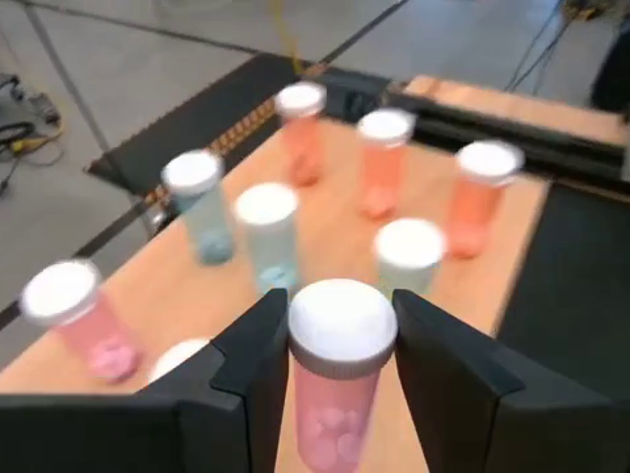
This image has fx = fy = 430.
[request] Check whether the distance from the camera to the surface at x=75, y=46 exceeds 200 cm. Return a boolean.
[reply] true
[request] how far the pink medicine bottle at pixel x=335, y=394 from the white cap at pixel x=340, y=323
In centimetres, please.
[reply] 1.8 cm
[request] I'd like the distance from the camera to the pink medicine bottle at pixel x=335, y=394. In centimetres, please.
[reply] 10.2 cm
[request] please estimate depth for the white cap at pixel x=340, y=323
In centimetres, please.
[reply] 10.1 cm
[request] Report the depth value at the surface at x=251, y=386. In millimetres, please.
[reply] 63 mm
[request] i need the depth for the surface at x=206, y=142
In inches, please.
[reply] 81.1 in
